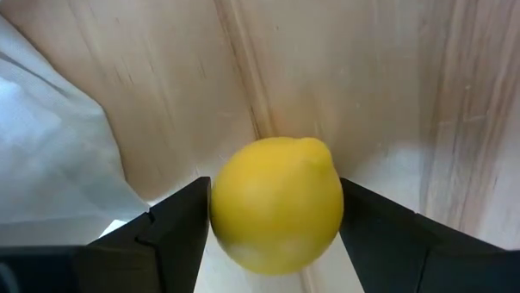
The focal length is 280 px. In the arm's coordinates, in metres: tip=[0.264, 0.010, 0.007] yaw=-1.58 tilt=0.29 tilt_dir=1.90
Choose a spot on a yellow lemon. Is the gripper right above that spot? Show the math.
Yellow lemon: at (276, 202)
Spot straight below the gripper: (272, 189)
Gap right in the picture ≈ 0.006 m
Gap up in the picture ≈ 0.015 m, after correcting for the viewing angle (in raw pixels, the point is below the landing spot)
Picture right, in the arm's axes = (cos(yaw), sin(yaw)) = (cos(-1.58), sin(-1.58)) = (-0.009, -1.000)
Picture up, in the arm's axes = (-sin(yaw), cos(yaw)) = (1.000, -0.009)
Move = gap right × picture right + gap up × picture up = 0.006 × (-0.009, -1.000) + 0.015 × (1.000, -0.009) = (0.015, -0.006) m
Goal = tip + move = (0.264, 0.010) + (0.015, -0.006) = (0.279, 0.004) m
Distance to move = √(0.015² + (-0.006)²) = 0.016 m
Lined up (within 0.02 m)? 0.016 < 0.02, so yes
